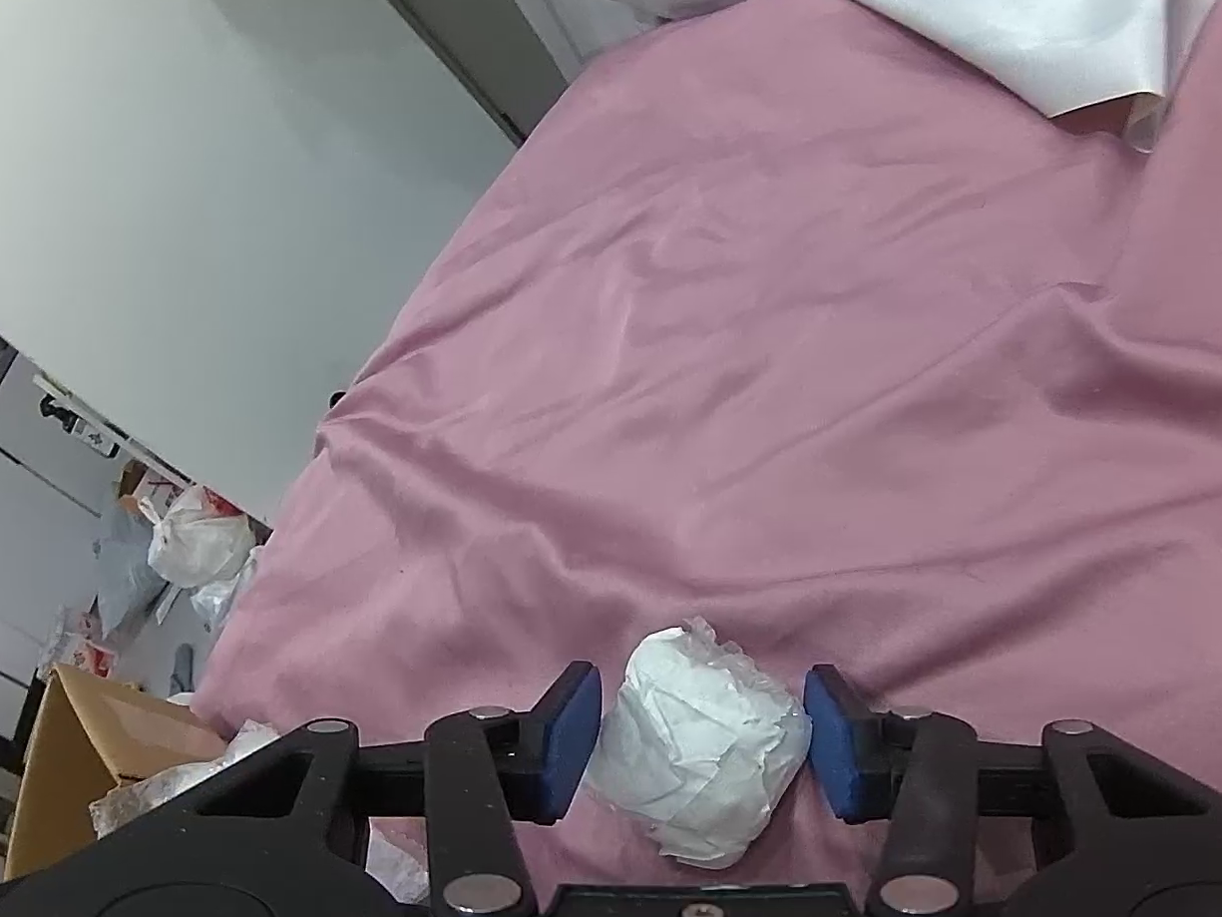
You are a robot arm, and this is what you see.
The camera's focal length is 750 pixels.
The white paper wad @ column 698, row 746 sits 4.9 inches from the camera.
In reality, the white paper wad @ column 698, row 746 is 1.4 inches wide.
